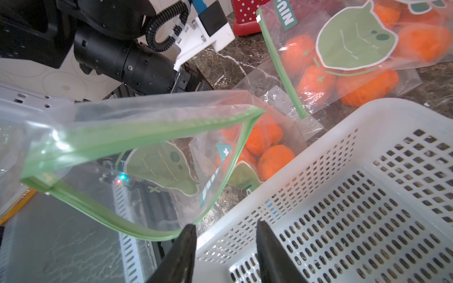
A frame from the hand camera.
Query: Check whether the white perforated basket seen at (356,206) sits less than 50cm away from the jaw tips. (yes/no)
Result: yes
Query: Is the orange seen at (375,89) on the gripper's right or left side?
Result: right
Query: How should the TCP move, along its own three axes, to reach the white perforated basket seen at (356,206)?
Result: right: 19.1cm; down: 9.8cm; forward: 10.7cm
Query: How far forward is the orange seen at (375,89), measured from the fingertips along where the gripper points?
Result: 18.2cm
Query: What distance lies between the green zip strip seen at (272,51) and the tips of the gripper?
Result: 32.3cm
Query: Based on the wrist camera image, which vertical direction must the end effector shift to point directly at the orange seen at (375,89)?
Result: up
